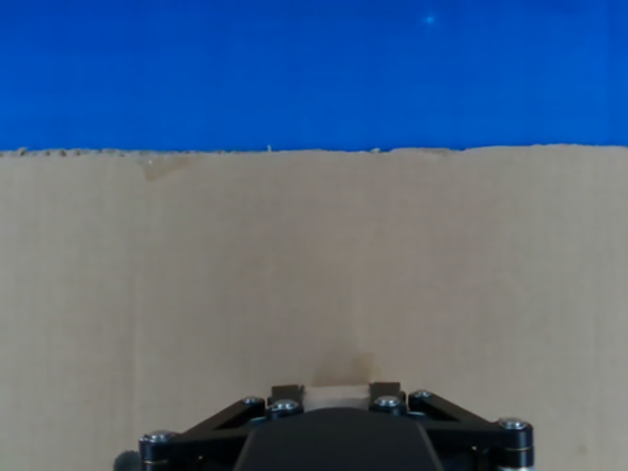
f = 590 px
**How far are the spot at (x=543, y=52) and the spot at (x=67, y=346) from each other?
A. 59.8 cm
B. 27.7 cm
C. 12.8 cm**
B

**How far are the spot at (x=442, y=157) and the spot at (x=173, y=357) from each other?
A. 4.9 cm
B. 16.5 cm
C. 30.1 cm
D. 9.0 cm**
B

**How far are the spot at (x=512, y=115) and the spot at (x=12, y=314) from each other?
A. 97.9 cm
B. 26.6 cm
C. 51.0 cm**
B

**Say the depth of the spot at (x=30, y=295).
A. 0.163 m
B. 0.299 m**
B

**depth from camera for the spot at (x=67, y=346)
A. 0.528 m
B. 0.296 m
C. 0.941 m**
B

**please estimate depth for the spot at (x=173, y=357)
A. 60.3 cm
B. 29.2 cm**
B

